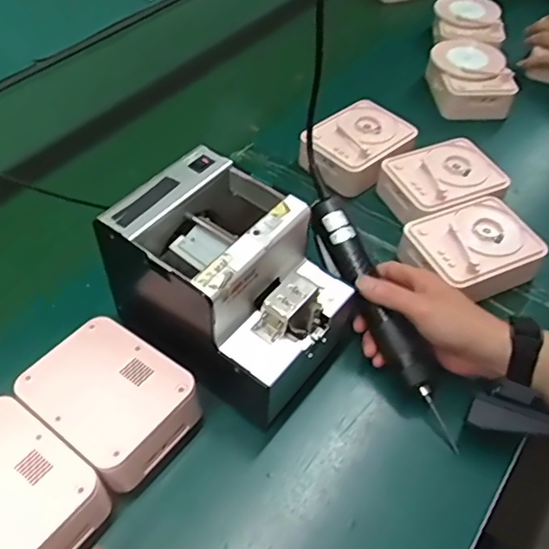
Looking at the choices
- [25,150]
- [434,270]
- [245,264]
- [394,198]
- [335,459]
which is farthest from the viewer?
[25,150]

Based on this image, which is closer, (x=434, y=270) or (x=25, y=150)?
(x=434, y=270)

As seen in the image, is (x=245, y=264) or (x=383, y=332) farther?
(x=383, y=332)

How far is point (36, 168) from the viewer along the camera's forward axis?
1.01m

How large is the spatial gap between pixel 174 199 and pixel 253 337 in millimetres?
130

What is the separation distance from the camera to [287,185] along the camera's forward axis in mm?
708

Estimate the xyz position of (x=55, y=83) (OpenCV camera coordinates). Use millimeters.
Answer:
(-369, -322, 957)

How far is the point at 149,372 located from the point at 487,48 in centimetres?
68.5

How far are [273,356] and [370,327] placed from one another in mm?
110

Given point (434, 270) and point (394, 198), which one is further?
point (394, 198)

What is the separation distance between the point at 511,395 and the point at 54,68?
86.0cm

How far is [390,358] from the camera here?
511 millimetres

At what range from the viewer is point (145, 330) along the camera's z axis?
1.672ft

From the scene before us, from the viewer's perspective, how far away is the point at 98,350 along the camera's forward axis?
0.48 meters

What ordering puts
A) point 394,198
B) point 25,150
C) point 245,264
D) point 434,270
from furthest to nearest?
point 25,150 → point 394,198 → point 434,270 → point 245,264

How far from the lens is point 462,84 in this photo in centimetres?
76.2

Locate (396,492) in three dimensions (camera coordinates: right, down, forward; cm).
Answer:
(10.0, 17.9, 46.5)

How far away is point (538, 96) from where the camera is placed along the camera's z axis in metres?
0.81

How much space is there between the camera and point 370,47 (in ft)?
3.73

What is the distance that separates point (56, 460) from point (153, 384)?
0.09 m

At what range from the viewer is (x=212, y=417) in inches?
19.51

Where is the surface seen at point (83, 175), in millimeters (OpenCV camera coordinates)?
(-347, -180, 1030)

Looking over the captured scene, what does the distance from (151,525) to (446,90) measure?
638mm
